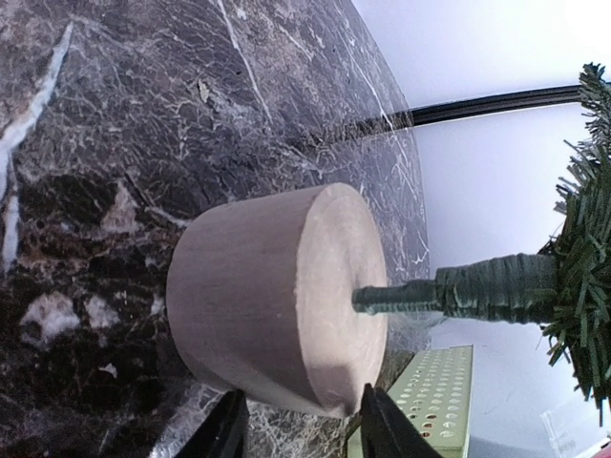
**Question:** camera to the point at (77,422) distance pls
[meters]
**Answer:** 0.062

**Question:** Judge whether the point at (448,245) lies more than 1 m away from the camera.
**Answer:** Nope

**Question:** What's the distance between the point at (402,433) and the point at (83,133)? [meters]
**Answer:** 0.113

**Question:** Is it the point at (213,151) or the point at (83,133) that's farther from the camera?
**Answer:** point at (213,151)

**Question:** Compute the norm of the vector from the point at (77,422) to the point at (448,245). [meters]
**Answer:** 0.691

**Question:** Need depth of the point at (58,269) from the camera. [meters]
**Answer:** 0.067

